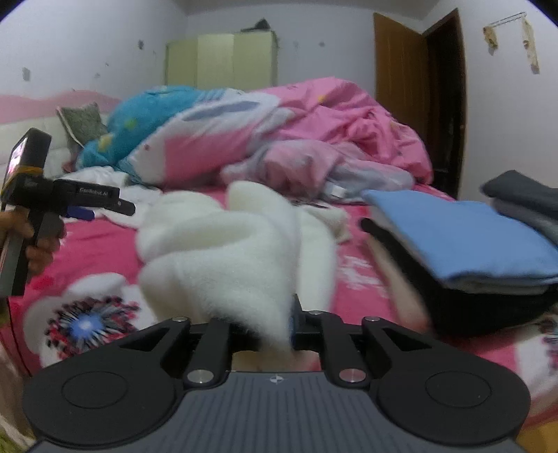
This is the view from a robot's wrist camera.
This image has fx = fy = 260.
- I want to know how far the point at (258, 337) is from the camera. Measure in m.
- Approximately 0.094 metres
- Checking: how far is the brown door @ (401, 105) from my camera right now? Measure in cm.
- Approximately 203.8 centimetres
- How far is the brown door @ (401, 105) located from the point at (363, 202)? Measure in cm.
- Approximately 203.6 centimetres
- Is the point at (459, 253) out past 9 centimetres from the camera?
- Yes
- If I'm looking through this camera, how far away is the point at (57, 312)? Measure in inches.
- Approximately 9.3 inches
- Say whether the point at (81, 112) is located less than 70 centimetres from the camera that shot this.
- No
